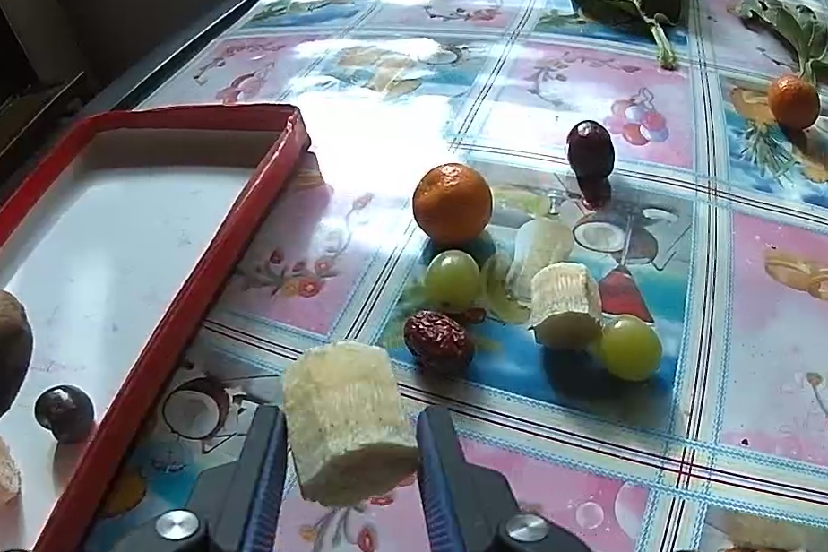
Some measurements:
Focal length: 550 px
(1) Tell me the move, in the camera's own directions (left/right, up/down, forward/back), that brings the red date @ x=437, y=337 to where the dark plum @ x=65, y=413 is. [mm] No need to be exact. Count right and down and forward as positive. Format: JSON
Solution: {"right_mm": -155, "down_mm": 36, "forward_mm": 9}
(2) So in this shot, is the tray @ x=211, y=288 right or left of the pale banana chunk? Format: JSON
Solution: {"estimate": "left"}
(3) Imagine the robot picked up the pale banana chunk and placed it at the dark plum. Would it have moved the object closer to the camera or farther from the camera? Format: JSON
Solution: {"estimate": "farther"}
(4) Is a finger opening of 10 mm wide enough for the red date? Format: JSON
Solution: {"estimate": false}
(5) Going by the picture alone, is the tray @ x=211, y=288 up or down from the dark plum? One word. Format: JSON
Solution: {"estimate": "up"}
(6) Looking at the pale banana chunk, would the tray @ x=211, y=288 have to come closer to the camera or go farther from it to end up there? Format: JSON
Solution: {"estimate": "closer"}
